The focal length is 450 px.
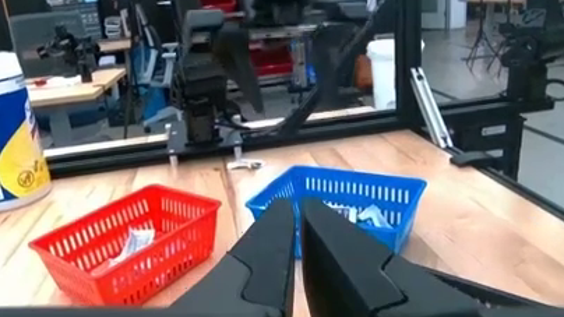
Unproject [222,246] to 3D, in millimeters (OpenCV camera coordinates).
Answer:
(-64, 94, 485)

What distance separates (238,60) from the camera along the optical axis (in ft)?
1.34

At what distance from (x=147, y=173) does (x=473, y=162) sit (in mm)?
479

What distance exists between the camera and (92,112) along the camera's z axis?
234.6 centimetres

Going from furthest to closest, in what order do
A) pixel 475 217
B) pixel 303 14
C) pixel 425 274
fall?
pixel 475 217, pixel 303 14, pixel 425 274

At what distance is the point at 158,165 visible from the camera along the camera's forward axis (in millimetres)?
734

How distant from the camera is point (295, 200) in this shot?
20.70 inches

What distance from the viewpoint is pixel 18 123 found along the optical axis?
58.9cm

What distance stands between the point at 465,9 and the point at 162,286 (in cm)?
442.5

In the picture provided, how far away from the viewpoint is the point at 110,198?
0.62 m

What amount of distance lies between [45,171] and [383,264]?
0.69m

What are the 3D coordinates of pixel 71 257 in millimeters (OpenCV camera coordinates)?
(-203, 95, 427)

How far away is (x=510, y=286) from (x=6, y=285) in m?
0.47

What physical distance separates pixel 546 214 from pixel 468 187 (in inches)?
3.62

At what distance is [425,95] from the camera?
74.5 cm

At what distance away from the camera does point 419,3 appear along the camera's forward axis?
76.5cm

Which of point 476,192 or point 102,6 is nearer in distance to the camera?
point 476,192

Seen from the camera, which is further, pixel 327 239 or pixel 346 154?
pixel 346 154

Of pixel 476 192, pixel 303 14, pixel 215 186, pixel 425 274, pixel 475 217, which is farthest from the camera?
pixel 215 186

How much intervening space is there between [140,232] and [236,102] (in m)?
0.34

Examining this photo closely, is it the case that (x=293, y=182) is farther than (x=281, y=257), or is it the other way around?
(x=293, y=182)

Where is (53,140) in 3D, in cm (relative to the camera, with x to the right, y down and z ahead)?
(-110.0, -8.7, 211.1)

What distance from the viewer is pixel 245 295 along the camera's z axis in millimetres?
62
